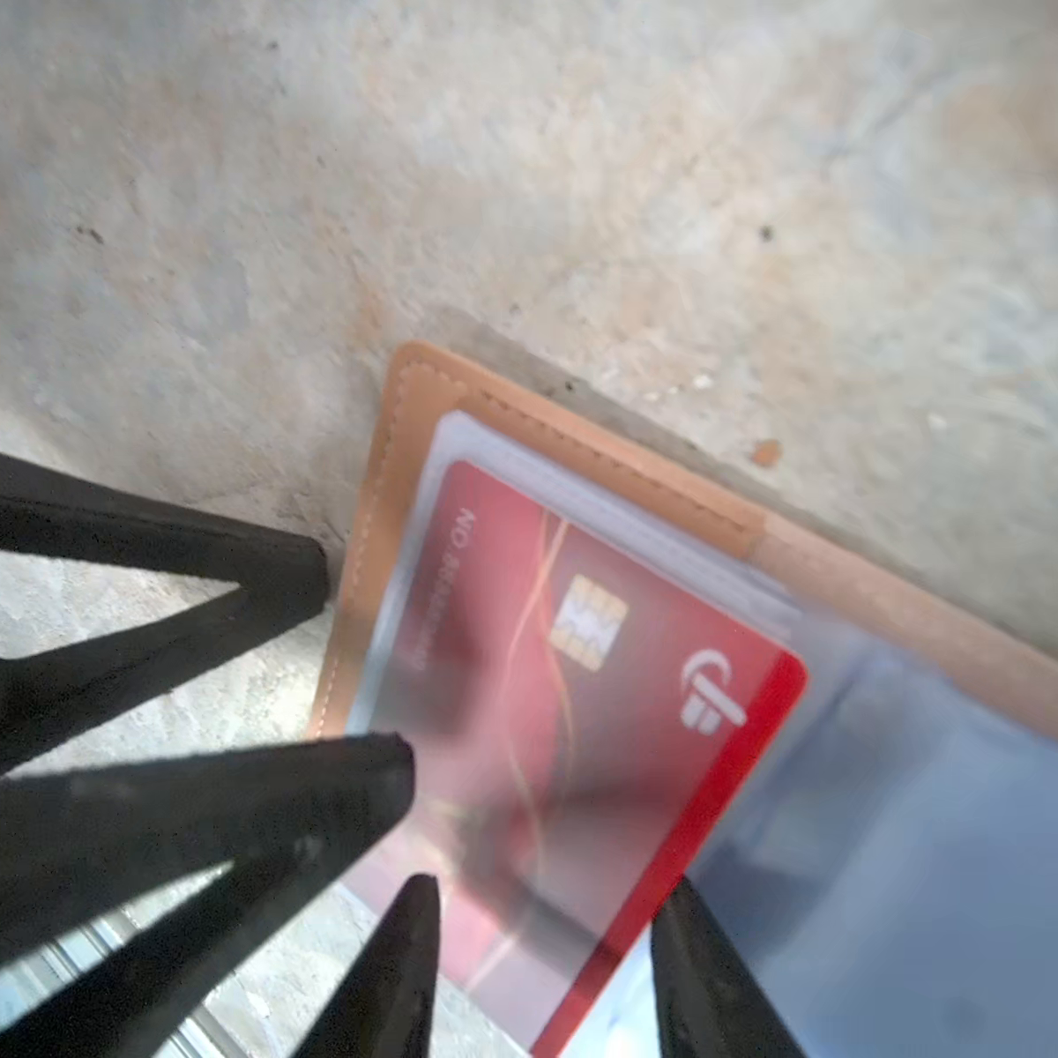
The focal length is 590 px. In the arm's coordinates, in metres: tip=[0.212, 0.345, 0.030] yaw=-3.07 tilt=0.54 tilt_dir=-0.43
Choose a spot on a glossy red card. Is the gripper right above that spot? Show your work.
Glossy red card: pixel (570, 706)
Spot straight below the gripper: (542, 890)
Offset right in the picture ≈ 0.004 m
Offset up in the picture ≈ 0.031 m
Picture right, in the arm's axes = (cos(yaw), sin(yaw)) = (cos(-3.07), sin(-3.07)) = (-0.997, -0.072)
Picture up, in the arm's axes = (-sin(yaw), cos(yaw)) = (0.072, -0.997)
Move = offset right × picture right + offset up × picture up = 0.004 × (-0.997, -0.072) + 0.031 × (0.072, -0.997) = (-0.002, -0.031) m
New position = tip + move = (0.212, 0.345) + (-0.002, -0.031) = (0.210, 0.314) m
Distance to move = √((-0.002)² + (-0.031)²) = 0.031 m
Lined up (within 0.02 m)? 0.031 ≥ 0.02, so no
